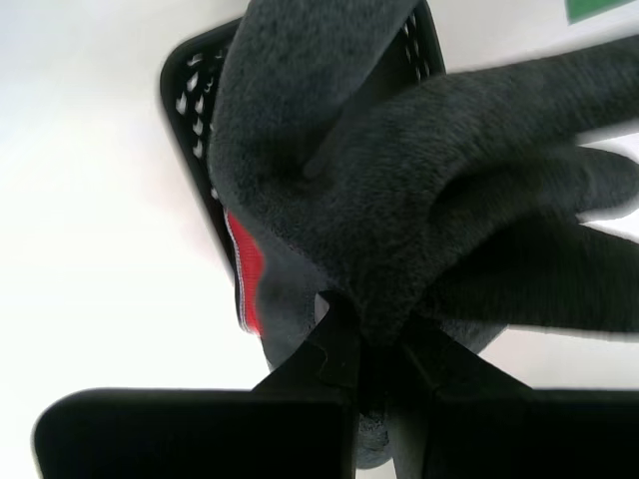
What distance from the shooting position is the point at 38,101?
24.6 centimetres

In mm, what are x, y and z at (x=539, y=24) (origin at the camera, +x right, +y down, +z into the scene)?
(124, -123, 219)

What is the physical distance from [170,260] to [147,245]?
19 millimetres

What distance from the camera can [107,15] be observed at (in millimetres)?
235

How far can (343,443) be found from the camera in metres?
0.04

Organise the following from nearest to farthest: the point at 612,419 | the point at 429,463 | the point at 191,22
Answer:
the point at 612,419 < the point at 429,463 < the point at 191,22

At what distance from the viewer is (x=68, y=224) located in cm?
27.3

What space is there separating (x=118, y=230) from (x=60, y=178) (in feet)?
0.16

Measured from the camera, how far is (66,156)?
0.844 feet

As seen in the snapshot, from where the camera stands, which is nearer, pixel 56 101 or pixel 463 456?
pixel 463 456

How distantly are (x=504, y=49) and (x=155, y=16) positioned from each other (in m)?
0.21

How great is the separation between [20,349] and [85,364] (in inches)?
1.94

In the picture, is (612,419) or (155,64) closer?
(612,419)

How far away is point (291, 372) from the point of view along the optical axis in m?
0.06

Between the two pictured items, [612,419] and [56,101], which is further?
[56,101]

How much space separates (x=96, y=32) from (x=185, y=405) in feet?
0.92

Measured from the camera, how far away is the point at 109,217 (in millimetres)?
272

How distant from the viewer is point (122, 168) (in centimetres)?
26.2

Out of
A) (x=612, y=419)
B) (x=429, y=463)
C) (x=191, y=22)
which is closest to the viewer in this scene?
(x=612, y=419)

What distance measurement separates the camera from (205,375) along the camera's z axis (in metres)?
0.31

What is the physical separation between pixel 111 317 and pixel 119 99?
6.30 inches

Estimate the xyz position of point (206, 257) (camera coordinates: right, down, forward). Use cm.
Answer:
(-8.3, 1.3, 28.0)

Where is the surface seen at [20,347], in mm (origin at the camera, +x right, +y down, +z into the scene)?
(-236, 84, 303)
